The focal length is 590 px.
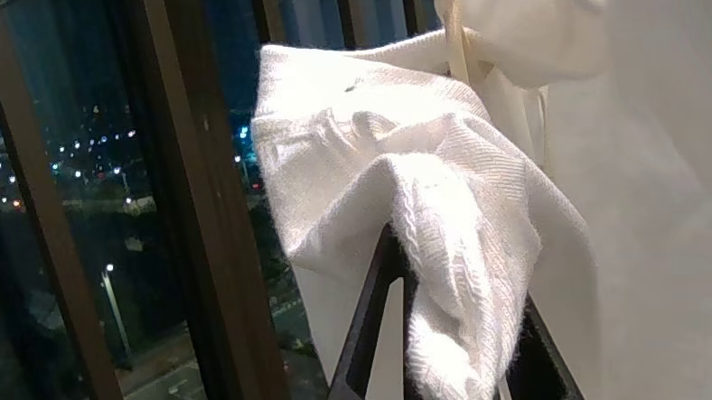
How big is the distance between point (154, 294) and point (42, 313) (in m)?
0.096

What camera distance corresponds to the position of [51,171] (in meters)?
0.472

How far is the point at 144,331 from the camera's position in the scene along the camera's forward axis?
53.6cm

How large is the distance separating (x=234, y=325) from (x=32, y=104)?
0.822 ft

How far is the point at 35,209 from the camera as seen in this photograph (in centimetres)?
45.9

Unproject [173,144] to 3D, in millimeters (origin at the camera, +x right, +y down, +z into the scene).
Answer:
(-162, -48, 537)

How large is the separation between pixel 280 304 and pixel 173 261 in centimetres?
13.1

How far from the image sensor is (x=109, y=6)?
50.3cm

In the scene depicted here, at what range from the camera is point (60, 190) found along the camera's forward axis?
1.561ft

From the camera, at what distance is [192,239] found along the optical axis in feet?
1.806

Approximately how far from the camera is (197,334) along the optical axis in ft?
1.874

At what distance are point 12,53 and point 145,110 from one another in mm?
115

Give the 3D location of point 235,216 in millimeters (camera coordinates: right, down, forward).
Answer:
(-118, 17, 582)

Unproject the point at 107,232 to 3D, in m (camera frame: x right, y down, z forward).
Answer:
(-0.210, 0.029, 0.506)

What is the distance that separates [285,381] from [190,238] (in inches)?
7.58

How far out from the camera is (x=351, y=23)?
691 millimetres

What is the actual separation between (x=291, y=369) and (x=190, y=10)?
1.251ft

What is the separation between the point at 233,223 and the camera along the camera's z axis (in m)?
0.578
